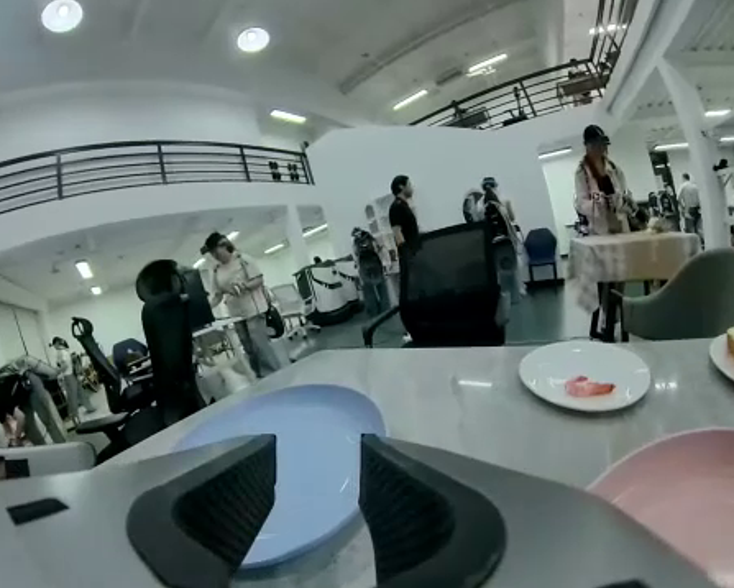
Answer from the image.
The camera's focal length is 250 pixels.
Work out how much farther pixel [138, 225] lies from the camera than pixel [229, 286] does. 0.55 m
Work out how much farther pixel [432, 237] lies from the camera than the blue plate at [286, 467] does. 1.04 m
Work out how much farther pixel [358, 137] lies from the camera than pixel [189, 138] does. 1.02 m
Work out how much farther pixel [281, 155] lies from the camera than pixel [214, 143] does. 1.41 m
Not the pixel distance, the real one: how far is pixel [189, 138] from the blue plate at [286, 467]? 4.80 m
